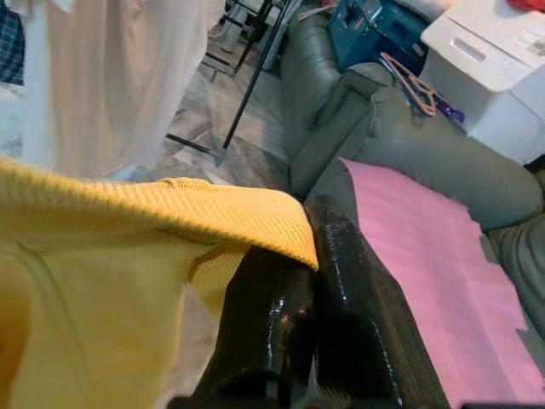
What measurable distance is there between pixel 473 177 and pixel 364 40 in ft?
1.849

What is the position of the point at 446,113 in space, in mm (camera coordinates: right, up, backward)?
(476, 242, -944)

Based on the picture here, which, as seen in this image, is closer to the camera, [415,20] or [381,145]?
[381,145]

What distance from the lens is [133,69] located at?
0.692 metres

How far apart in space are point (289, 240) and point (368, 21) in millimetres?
1243

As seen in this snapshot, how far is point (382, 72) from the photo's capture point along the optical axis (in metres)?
1.007

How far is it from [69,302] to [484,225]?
1.092 meters

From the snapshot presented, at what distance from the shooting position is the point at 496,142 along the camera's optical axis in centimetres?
96.1

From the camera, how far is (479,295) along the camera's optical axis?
0.719 metres

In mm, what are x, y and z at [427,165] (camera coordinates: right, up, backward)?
(391, 91, -869)

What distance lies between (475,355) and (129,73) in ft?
2.733

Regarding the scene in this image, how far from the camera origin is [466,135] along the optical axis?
0.919 metres

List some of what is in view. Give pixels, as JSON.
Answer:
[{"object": "pink cloth", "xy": [426, 264]}, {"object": "yellow shirt", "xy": [129, 256]}]

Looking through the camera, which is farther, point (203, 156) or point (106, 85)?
point (203, 156)

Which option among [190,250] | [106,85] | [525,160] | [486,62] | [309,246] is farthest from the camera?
[525,160]

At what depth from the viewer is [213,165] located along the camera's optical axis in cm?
122.6

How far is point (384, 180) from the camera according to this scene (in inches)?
32.26

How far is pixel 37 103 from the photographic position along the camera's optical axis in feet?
1.808
